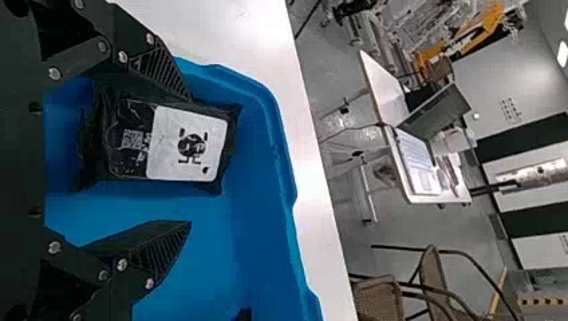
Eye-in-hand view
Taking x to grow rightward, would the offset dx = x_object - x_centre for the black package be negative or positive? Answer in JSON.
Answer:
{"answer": "negative"}
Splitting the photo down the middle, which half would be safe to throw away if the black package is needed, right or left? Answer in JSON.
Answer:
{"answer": "right"}
